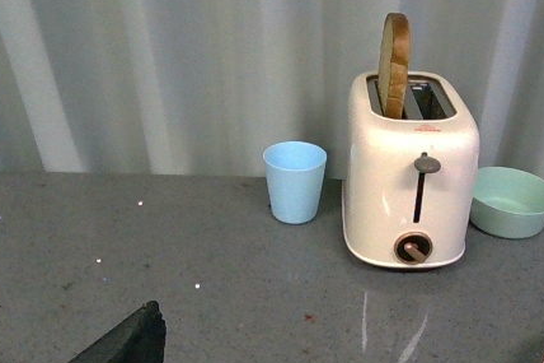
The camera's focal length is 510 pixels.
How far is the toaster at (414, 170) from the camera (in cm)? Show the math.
True size: about 12.7 cm
Edge pixels: (347, 165), (474, 175)
Size in the image = sqrt((474 - 347)^2 + (175 - 165)^2) = 127 px
Depth = focal length * true size / size in the image = 510 * 12.7 / 127 = 51.0 cm
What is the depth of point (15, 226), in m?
0.620
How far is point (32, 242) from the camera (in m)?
0.591
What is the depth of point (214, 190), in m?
0.712
